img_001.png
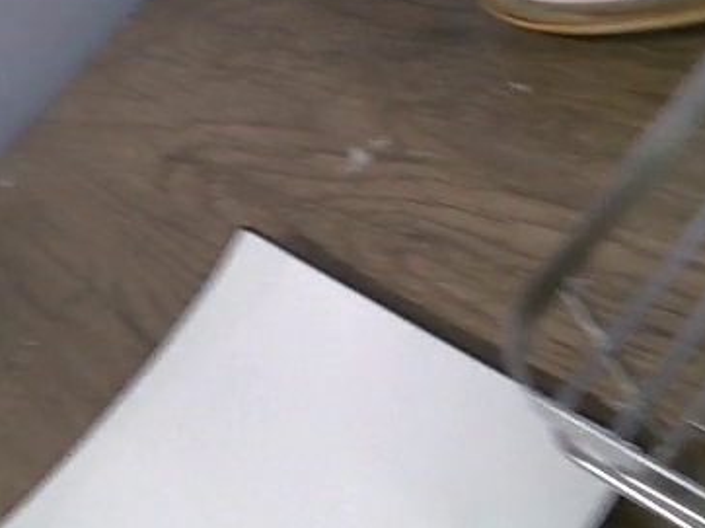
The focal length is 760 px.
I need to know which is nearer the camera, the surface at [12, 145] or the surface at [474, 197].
the surface at [474, 197]
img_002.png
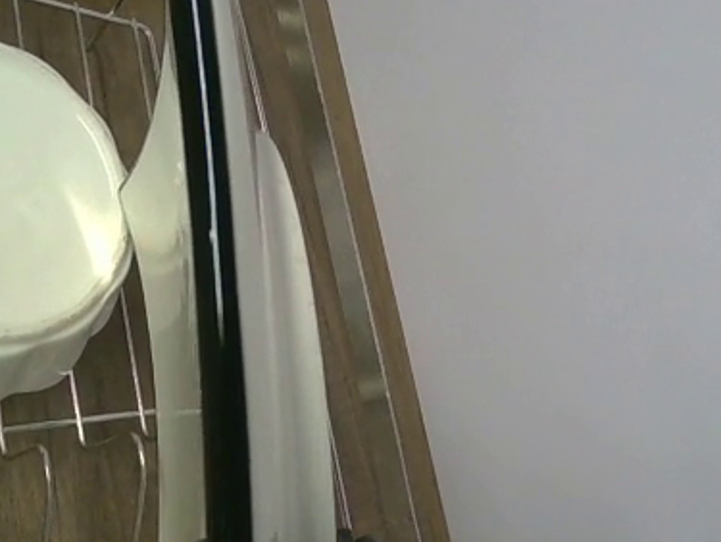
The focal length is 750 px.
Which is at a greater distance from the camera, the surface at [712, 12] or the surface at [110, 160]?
the surface at [712, 12]
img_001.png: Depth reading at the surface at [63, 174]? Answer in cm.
54.8 centimeters
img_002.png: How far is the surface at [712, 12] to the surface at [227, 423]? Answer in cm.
38.3 centimeters
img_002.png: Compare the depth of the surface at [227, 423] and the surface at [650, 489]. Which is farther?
the surface at [650, 489]
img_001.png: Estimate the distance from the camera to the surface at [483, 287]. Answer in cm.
33.4 centimeters
